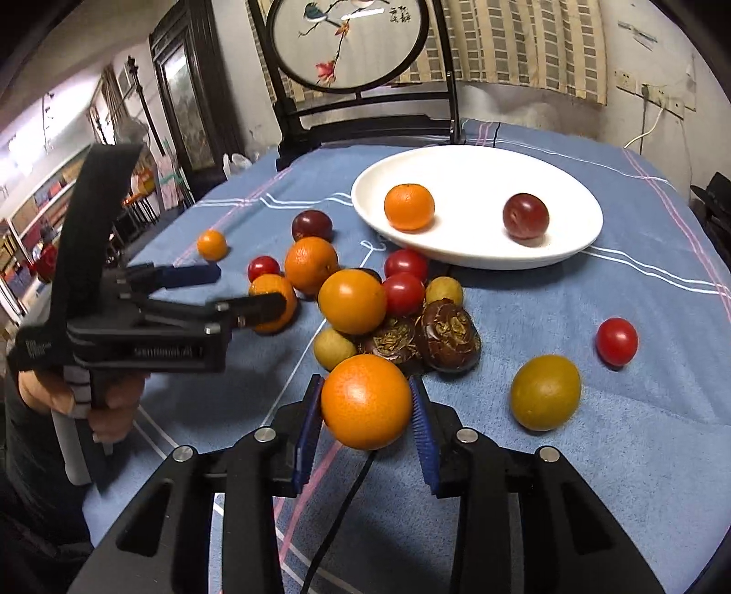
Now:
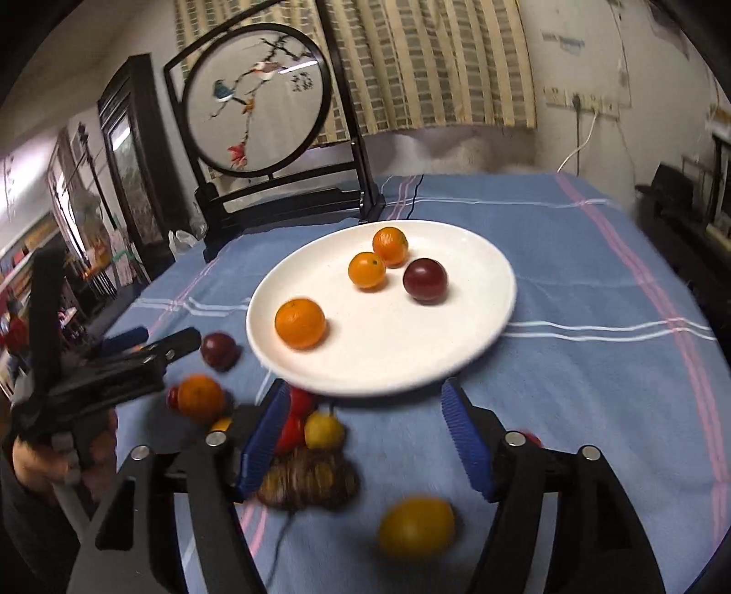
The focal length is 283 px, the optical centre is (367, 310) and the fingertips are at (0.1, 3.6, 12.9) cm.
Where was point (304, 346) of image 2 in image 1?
[409, 228]
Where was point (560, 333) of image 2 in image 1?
[634, 264]
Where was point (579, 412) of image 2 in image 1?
[650, 322]
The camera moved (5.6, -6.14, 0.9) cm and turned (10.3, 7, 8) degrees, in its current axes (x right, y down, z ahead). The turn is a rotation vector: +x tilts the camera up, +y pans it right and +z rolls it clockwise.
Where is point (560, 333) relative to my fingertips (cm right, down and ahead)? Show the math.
In image 1: (634, 264)
Lens distortion: too large to triangulate
Estimated depth ≈ 19.9 cm
Right of the camera ≈ 16.5 cm
Down from the camera ≈ 1.9 cm
Offset = (right, down, depth) - fingertips = (16.5, 1.9, 19.9) - (0.1, 3.6, 12.9) = (16.4, -1.7, 7.0) cm
Between the fingers? no
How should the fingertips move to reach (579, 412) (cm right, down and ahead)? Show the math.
In image 1: (650, 322)
Lens distortion: too large to triangulate
Estimated depth ≈ 14.3 cm
Right of the camera ≈ 14.5 cm
Down from the camera ≈ 7.0 cm
Offset = (right, down, depth) - fingertips = (14.5, 7.0, 14.3) - (0.1, 3.6, 12.9) = (14.4, 3.4, 1.4) cm
Between the fingers? no
